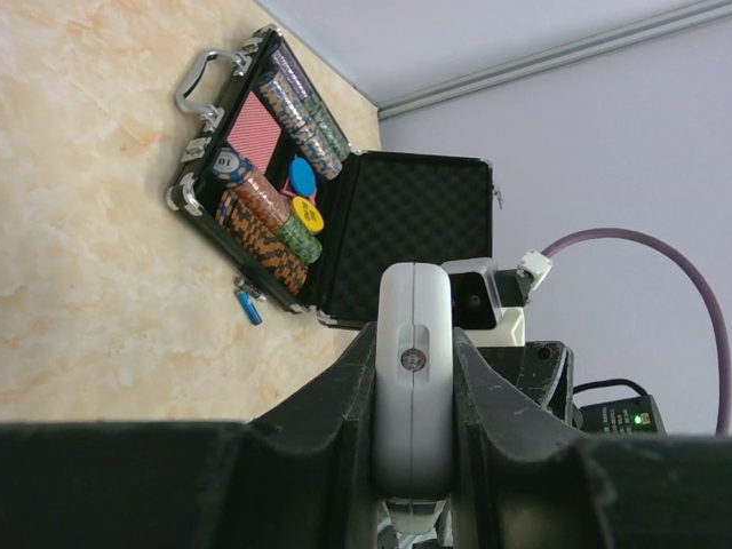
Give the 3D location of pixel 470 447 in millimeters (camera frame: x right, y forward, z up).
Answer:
(18, 81, -29)

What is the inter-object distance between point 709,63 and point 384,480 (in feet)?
3.149

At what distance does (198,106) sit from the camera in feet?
1.630

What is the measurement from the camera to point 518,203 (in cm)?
89.3

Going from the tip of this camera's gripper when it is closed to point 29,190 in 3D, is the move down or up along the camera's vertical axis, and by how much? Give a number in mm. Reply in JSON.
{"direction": "up", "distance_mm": 78}

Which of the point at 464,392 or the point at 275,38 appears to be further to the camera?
the point at 275,38

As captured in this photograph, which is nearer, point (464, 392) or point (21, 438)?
point (21, 438)

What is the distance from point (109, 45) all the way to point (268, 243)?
0.728 feet

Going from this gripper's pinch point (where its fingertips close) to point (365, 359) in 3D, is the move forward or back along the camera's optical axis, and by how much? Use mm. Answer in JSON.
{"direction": "back", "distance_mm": 32}

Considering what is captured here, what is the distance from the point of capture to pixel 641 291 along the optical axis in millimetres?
784

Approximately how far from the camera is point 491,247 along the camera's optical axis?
643 millimetres

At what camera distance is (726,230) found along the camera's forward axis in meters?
0.732

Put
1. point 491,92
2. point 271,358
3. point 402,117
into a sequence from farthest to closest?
point 402,117
point 491,92
point 271,358

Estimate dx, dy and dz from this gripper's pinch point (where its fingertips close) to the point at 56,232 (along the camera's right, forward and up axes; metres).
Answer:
(-0.238, 0.231, 0.050)

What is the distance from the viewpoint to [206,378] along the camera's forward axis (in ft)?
1.578

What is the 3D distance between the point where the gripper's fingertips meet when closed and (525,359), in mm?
131

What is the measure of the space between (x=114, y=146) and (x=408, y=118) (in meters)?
0.687

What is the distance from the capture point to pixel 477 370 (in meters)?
0.109

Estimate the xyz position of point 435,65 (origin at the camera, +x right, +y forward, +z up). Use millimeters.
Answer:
(127, 890, 380)

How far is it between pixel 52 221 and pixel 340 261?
338mm

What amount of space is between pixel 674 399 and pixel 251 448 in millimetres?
887

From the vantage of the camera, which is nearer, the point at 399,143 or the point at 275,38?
the point at 275,38

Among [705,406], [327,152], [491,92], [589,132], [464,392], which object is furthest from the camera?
[491,92]

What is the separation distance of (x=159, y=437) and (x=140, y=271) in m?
0.437

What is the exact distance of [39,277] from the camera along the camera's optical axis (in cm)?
36.4

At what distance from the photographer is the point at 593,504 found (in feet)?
0.113

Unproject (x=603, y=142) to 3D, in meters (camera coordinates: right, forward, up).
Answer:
(0.418, 0.832, 0.233)
